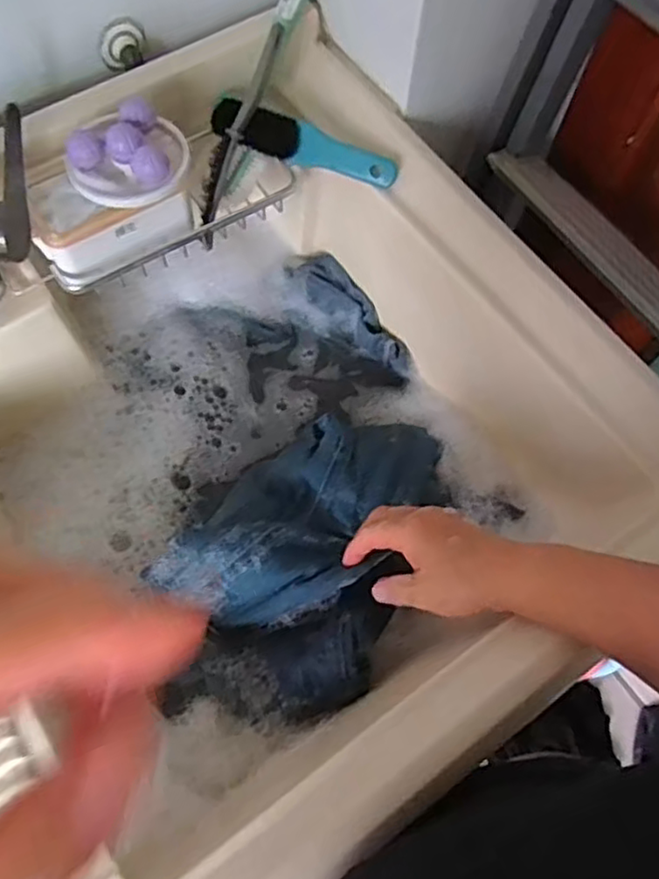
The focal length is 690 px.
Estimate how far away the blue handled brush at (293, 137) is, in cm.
59.8
